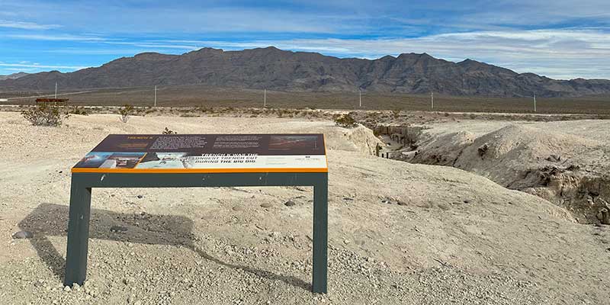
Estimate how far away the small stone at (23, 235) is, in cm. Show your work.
Endpoints: (12, 235), (32, 234)
Physical size ~ 22.3 cm
Size in the image = sqrt((32 - 12)**2 + (235 - 234)**2) = 20 px
Focal length ~ 480 px
Depth = focal length * physical size / size in the image = 480 * 22.3 / 20 = 535.2 cm
